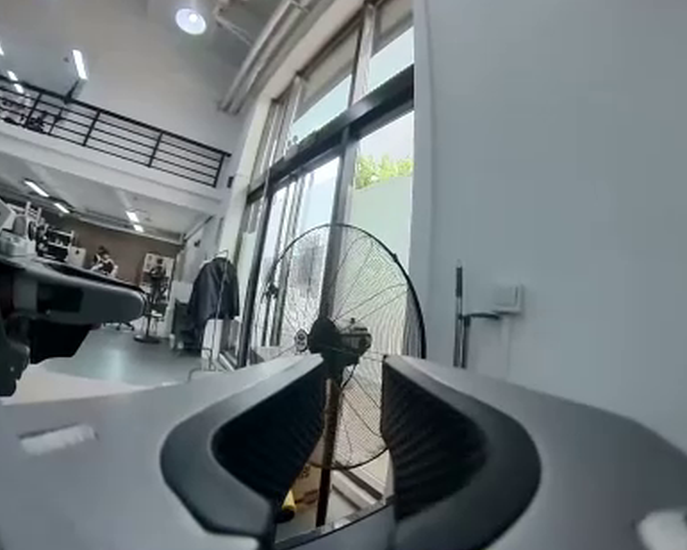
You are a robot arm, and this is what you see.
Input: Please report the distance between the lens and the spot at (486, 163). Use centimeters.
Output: The spot at (486, 163) sits about 77.9 cm away.
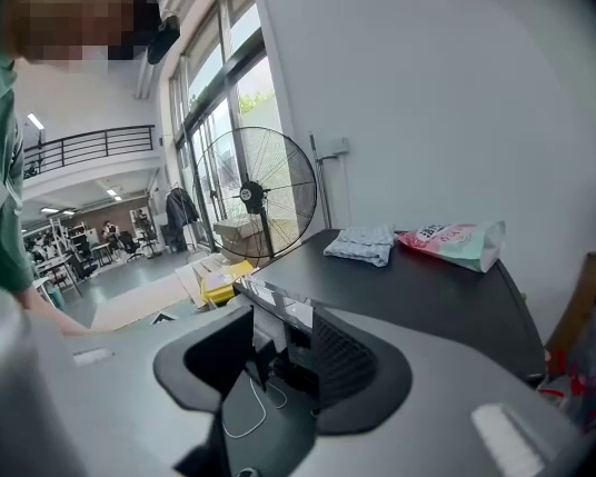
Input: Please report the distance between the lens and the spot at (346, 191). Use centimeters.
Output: The spot at (346, 191) sits about 87.4 cm away.
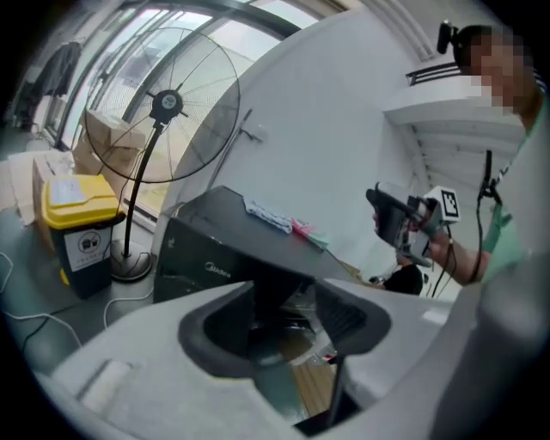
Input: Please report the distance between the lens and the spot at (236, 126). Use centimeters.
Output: The spot at (236, 126) sits about 69.8 cm away.
